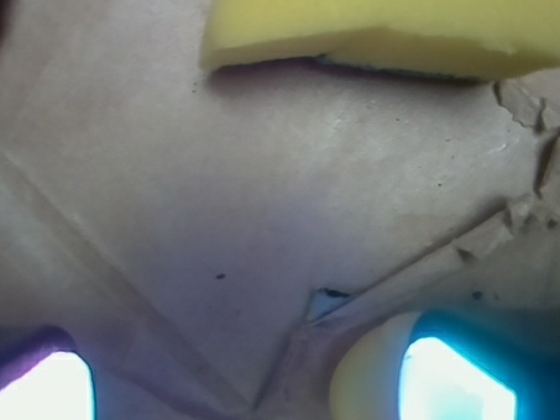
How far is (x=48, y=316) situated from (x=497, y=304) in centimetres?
9.8

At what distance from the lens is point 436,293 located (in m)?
0.087

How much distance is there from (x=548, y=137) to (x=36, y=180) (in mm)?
106

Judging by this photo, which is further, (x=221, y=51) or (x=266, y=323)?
(x=266, y=323)

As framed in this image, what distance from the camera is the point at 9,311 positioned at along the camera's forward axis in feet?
0.282

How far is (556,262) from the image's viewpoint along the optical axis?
87 millimetres

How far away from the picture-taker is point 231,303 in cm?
8.9

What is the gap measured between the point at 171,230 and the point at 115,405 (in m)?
0.044

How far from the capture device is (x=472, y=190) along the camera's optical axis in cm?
8.6

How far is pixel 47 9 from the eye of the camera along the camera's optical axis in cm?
7.6

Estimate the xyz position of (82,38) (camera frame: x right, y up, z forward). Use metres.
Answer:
(-0.040, 0.035, 0.078)

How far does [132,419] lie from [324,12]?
92 millimetres

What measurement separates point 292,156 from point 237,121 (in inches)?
0.52

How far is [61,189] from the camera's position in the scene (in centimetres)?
8.3

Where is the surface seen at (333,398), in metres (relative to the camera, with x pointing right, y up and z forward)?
(0.012, -0.041, 0.089)

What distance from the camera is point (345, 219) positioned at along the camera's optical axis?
87mm

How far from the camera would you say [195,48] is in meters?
0.080

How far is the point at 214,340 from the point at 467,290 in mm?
54

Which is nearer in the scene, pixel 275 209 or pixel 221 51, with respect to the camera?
pixel 221 51

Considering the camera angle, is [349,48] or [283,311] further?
[283,311]

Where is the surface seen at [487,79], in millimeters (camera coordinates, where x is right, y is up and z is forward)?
(38, 24, 77)
